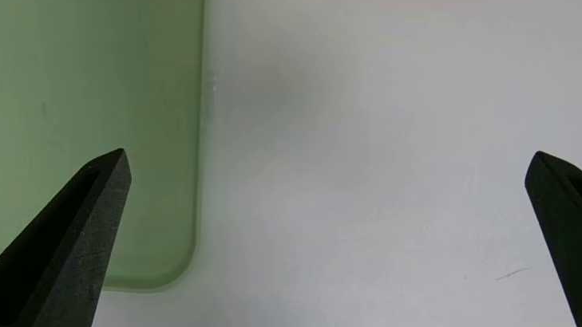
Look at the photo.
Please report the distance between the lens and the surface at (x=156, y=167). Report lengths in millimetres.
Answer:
Around 332 millimetres.
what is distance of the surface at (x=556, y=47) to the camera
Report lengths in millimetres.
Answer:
Looks like 330 millimetres.
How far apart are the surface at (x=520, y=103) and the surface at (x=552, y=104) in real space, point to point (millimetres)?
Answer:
approx 20 millimetres
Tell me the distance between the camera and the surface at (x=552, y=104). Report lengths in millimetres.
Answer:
Roughly 328 millimetres from the viewpoint.
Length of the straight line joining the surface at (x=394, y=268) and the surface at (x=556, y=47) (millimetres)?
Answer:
Estimated: 172 millimetres.
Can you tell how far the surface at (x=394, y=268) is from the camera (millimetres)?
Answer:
Roughly 326 millimetres from the viewpoint.
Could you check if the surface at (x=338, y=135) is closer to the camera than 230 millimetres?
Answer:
no
